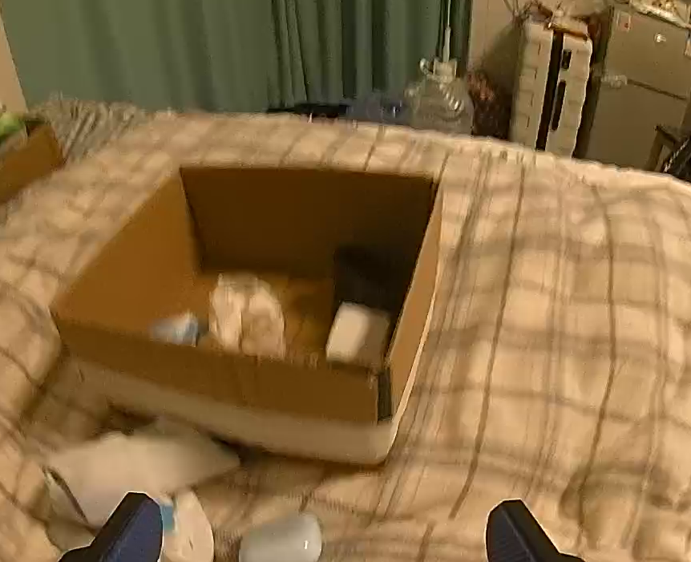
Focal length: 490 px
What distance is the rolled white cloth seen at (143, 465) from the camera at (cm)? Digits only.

27.4

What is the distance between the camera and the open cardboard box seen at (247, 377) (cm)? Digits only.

26.1

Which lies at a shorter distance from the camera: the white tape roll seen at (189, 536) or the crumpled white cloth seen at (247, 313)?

white tape roll

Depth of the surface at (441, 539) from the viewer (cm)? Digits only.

24.6

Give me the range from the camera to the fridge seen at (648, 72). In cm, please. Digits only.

150.9

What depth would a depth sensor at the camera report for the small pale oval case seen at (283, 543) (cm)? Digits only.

25.1

